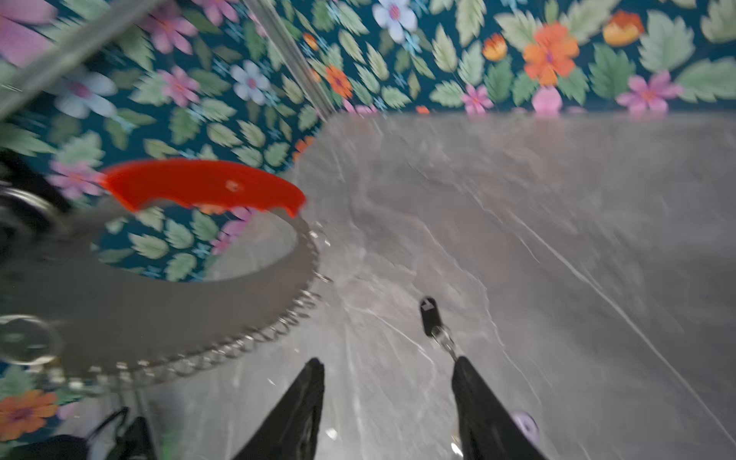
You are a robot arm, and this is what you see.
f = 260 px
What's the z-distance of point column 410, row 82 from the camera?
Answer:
~56.0 cm.
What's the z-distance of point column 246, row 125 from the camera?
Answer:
~66.4 cm.
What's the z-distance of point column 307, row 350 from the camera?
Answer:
~37.6 cm.
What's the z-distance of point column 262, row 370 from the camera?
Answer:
~39.1 cm.
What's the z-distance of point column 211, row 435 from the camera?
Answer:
~36.9 cm.
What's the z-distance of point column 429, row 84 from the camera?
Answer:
~53.8 cm.
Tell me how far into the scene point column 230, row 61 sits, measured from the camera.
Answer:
~60.8 cm.
